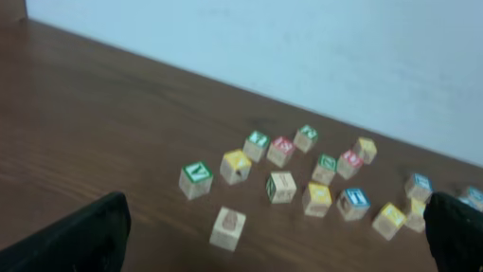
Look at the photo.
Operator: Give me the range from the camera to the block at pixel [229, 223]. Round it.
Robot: about 34 cm
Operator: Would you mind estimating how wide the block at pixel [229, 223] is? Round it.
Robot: about 3 cm
